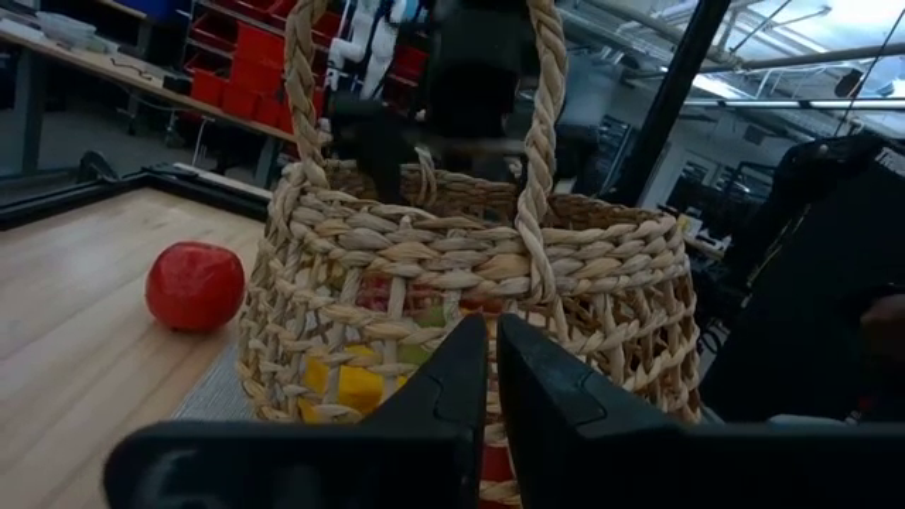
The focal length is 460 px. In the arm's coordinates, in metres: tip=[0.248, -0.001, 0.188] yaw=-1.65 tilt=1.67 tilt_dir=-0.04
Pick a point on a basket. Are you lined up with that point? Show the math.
Basket: at (576, 263)
Spot straight below the gripper: below the picture
Offset right in the picture ≈ 0.031 m
Offset up in the picture ≈ 0.064 m
Picture right, in the arm's axes = (cos(yaw), sin(yaw)) = (cos(-1.65), sin(-1.65)) = (-0.079, -0.997)
Picture up, in the arm's axes = (-sin(yaw), cos(yaw)) = (0.997, -0.079)
Move = offset right * picture right + offset up * picture up = 0.031 * (-0.079, -0.997) + 0.064 * (0.997, -0.079) = (0.061, -0.036) m
New position = tip + move = (0.248, -0.001) + (0.061, -0.036) = (0.309, -0.037) m
Length of the move = sqrt(0.061^2 + (-0.036)^2) = 0.071 m
Lined up (within 0.02 m)? 0.071 >= 0.02, so no
